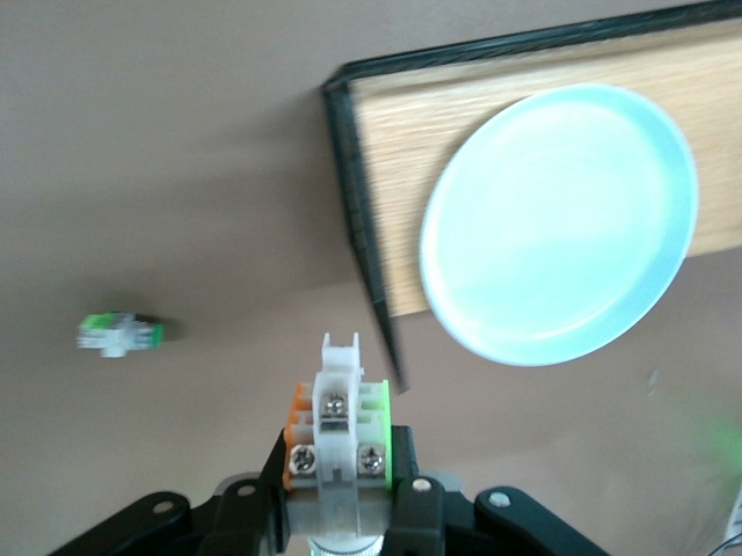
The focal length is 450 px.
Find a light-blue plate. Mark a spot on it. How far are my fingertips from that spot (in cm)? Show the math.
Where the fingertips would meet: at (346, 452), depth ≈ 16.4 cm
Light-blue plate: at (560, 220), depth ≈ 30.2 cm
Ahead = object depth - fingertip depth = 30.2 - 16.4 = 13.8 cm
Right of the fingertips ≈ 13.5 cm
Down from the fingertips ≈ -10.4 cm
Straight-line distance = sqrt(ahead^2 + right^2 + down^2) = sqrt(13.8^2 + 13.5^2 + (-10.4)^2) = 21.9 cm
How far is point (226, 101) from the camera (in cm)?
38.9
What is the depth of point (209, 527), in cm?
10.6
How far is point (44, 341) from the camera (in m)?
0.45
